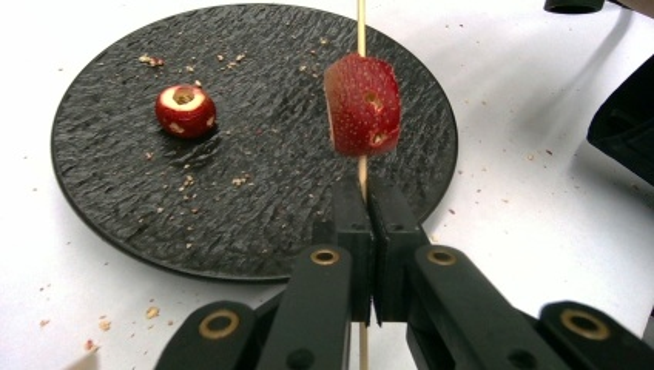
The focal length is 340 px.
Which has the larger distance to the camera, the point at 168,45 or the plate at 255,202?
the point at 168,45
Given the point at 634,227 and the point at 71,62, return the one closer to the camera.
the point at 634,227
What margin of depth does the point at 212,91 have over the point at 204,287 in inches?
roughly 2.3 in
How far is the point at 168,45 located from the plate at 255,202 in inches?
roughly 5.1 in
I'm wondering how far the point at 204,287 is from the point at 212,91. Report lengths in inches.
roughly 4.6 in
I'm wondering how far the point at 57,151 is from the point at 634,227. Report lengths in inches.
roughly 11.7 in
